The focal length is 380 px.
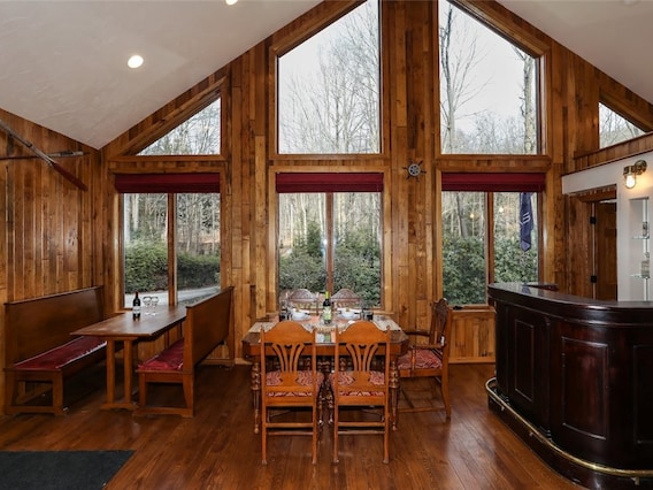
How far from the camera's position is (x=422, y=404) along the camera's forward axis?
370 centimetres

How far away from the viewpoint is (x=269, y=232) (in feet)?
16.4

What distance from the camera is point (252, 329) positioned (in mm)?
3571

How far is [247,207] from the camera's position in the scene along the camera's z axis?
4994mm

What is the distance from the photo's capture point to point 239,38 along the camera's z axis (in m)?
4.70

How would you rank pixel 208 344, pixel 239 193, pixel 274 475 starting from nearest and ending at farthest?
pixel 274 475 < pixel 208 344 < pixel 239 193

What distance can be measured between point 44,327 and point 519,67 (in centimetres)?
659

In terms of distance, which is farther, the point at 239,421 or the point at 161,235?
the point at 161,235

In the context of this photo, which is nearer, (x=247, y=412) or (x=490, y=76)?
(x=247, y=412)

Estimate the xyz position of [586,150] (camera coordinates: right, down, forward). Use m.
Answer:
(3.46, -1.26, 5.05)

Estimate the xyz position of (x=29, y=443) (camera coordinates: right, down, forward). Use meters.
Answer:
(-2.36, 1.57, 3.05)

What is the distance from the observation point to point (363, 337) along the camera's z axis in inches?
108

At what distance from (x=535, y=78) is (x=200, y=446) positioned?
5913mm

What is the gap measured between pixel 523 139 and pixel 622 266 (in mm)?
2029

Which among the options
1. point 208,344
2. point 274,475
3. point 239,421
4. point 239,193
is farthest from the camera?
point 239,193

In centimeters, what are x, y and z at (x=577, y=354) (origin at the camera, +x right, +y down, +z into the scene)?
(167, 73, 252)

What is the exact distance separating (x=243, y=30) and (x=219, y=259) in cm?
286

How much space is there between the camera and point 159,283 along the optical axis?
5188mm

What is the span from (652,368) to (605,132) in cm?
406

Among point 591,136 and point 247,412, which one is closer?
point 247,412

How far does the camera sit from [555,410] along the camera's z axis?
2.66 metres

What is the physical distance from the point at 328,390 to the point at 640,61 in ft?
17.8

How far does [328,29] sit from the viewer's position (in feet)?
17.1
